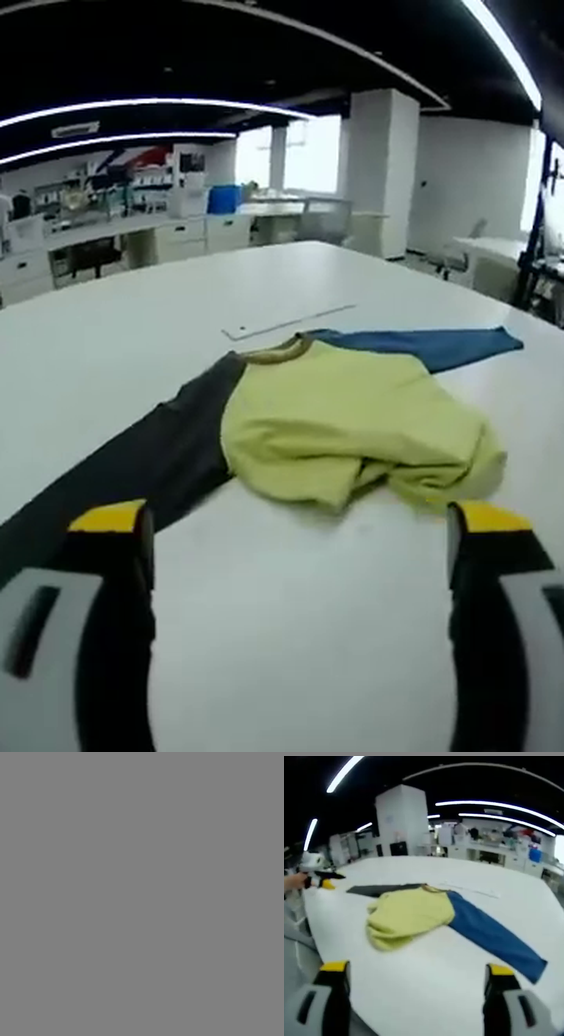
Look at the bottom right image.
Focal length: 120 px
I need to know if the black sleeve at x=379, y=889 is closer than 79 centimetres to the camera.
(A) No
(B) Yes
(B)
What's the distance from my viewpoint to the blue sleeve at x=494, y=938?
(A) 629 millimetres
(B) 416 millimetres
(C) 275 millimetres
(C)
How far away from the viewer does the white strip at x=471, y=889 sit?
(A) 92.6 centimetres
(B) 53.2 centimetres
(B)
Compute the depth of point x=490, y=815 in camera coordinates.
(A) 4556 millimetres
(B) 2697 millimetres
(A)
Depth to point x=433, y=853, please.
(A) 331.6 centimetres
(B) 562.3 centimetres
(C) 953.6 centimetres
(A)
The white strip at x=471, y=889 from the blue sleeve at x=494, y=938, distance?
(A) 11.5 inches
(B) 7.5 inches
(A)
